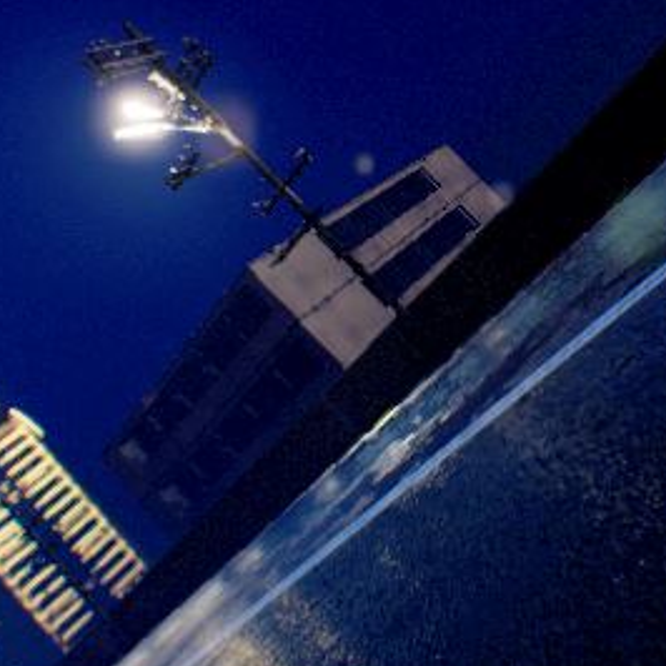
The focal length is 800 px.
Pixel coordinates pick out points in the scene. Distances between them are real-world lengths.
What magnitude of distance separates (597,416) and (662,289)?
1.51 meters

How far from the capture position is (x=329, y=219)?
36966 millimetres

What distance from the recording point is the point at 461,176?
150 ft

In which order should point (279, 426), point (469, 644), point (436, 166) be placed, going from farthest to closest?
point (436, 166) > point (279, 426) > point (469, 644)

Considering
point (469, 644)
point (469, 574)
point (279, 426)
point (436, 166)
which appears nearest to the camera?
point (469, 644)

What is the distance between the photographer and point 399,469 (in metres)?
9.22

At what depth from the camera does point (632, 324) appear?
17.1 feet

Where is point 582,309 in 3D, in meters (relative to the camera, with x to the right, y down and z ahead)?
(2.37, -0.25, 7.42)

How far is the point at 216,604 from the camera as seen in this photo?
1506 centimetres

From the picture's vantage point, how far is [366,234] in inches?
1559

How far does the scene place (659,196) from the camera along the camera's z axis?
922 cm

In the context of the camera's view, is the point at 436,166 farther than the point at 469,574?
Yes

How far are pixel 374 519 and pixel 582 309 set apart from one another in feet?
8.99

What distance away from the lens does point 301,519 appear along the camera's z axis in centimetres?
1465

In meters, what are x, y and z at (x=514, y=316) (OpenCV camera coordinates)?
(2.83, -0.30, 12.22)

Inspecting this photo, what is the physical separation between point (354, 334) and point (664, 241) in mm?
27115

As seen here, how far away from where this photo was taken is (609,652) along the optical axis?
2374 millimetres

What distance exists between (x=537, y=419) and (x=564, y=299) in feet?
13.0

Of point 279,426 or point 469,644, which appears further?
point 279,426

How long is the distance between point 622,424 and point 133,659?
2101 cm

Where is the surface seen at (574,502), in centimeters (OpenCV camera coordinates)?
(106, 70, 356)

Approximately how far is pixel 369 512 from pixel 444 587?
433 cm
